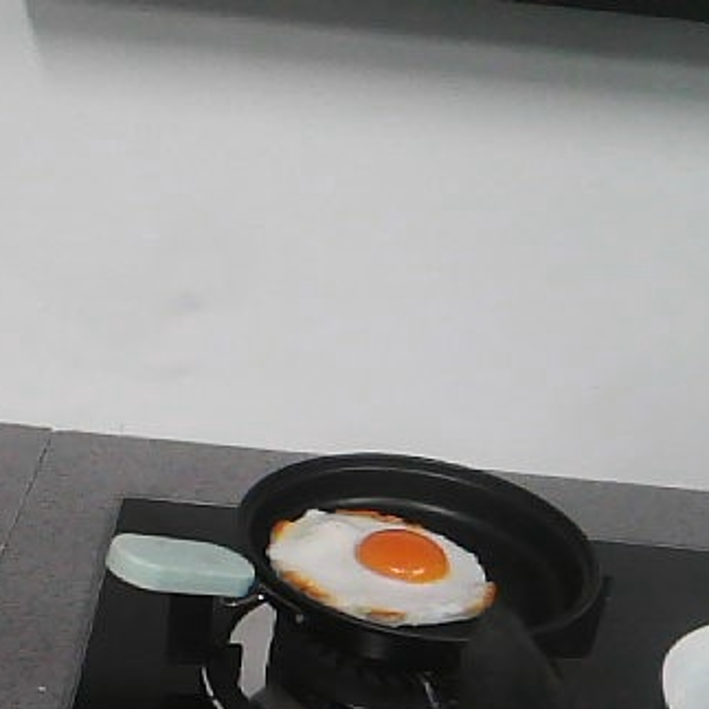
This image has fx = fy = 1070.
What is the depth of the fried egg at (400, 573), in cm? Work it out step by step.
Actual size ~ 10.5 cm
Endpoints: (273, 537), (490, 599)
Apparent size = sqrt((490 - 273)**2 + (599 - 537)**2) = 226 px
Distance = focal length * actual size / apparent size = 1070 * 10.5 / 226 = 49.7 cm
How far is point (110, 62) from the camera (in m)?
0.661
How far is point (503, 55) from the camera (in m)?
0.656
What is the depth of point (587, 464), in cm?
78.7
